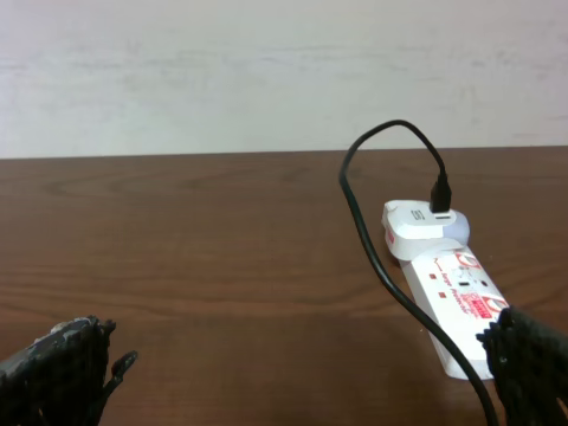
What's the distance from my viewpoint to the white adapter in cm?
29.7 cm
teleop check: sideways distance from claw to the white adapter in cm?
right 12.9 cm
